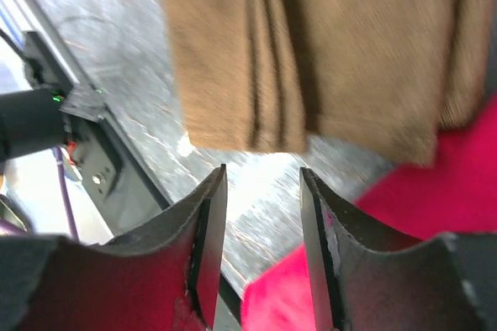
Align with the red cloth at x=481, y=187: left or right?
right
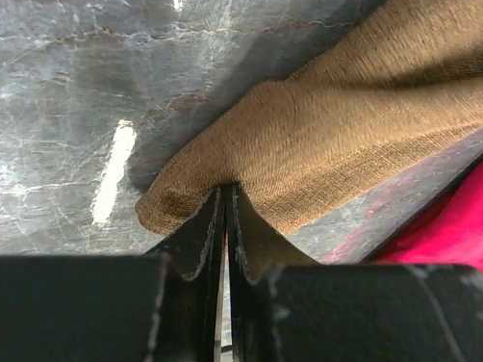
Align with the red cloth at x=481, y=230: left or right?
right
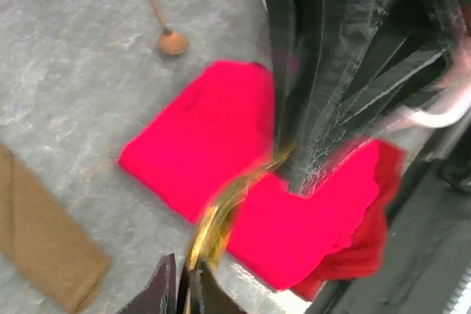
Align with the red cloth at x=297, y=242: left or right?
right
